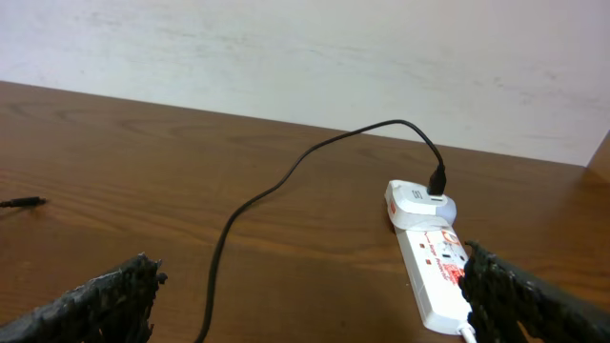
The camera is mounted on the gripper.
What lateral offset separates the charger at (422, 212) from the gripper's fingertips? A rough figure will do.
right 5 inches
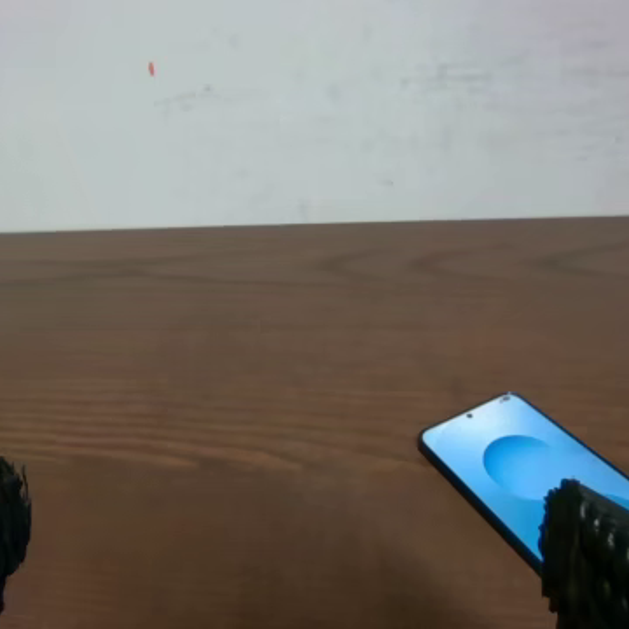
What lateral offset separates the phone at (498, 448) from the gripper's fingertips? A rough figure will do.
right 5 inches
